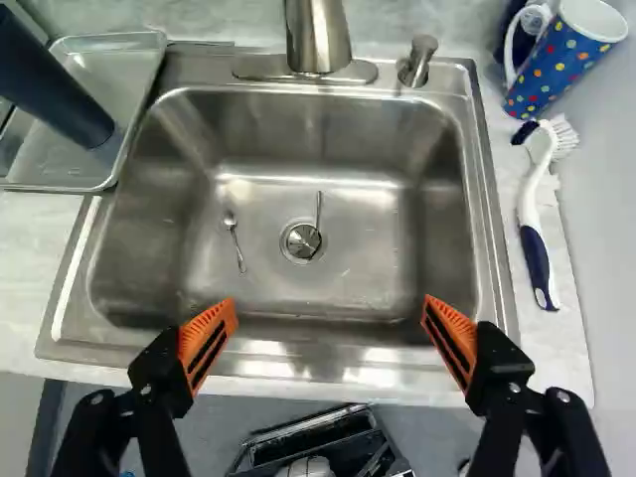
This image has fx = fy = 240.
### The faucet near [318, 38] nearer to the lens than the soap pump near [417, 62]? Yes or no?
yes

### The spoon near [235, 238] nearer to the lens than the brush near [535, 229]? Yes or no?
no

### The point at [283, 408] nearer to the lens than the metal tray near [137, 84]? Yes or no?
no

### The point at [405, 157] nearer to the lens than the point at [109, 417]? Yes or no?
no

